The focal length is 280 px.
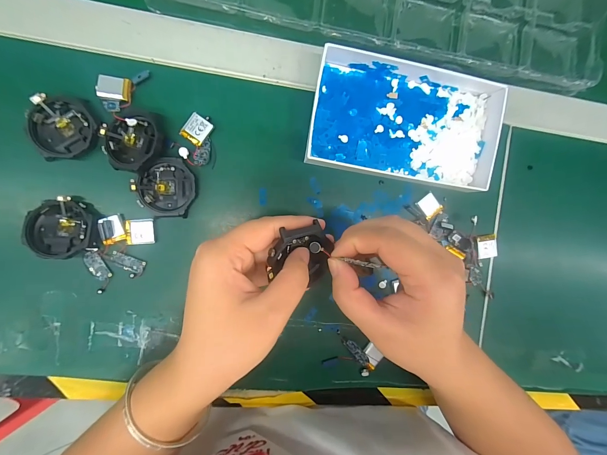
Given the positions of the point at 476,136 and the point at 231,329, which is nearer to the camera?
the point at 231,329

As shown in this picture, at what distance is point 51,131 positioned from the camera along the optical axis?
23.0 centimetres

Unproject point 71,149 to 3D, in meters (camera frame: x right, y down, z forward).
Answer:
(-0.195, -0.065, 0.232)

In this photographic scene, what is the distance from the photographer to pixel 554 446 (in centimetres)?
22.7

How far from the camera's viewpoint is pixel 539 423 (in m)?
0.23

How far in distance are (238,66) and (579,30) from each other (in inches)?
14.05

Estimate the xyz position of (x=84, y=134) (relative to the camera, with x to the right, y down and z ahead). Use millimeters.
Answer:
(-185, -79, 234)

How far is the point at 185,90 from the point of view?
246 millimetres

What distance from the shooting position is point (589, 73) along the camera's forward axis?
11.05 inches

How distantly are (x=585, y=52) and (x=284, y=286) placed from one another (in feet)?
1.27

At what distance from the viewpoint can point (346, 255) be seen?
17.7 cm

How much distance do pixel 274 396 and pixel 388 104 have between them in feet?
0.99

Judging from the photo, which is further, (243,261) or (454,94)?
(454,94)

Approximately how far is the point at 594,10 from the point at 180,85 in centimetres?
42.2

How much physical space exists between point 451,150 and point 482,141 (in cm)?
3.2

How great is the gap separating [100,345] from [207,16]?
0.31 m

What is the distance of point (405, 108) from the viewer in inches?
10.40

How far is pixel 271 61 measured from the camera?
25.2cm

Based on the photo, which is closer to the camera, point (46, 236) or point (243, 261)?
point (243, 261)

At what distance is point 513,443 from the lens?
215mm

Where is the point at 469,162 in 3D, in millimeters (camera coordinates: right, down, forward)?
(163, -64, 271)
